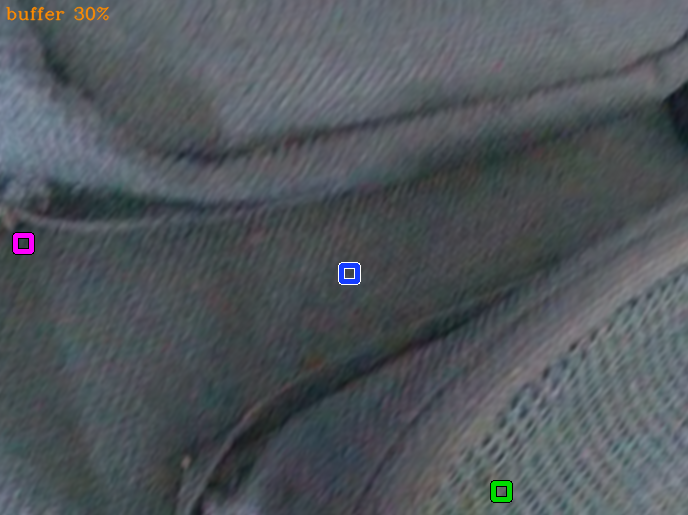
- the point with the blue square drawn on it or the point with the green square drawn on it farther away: The point with the blue square drawn on it.
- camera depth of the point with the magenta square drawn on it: 10.2 centimetres.
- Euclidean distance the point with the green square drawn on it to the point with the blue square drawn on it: 4.1 centimetres.
